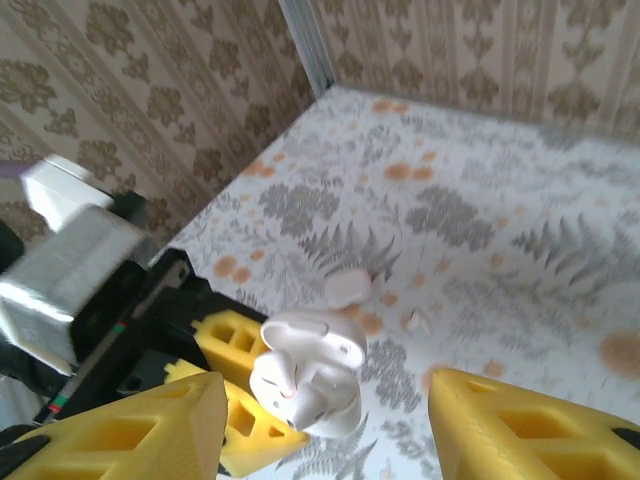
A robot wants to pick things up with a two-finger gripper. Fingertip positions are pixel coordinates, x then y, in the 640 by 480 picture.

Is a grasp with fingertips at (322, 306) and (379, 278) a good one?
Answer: Yes

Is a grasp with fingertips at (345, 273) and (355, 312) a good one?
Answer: Yes

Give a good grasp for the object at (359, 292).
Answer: [[338, 320], [360, 266]]

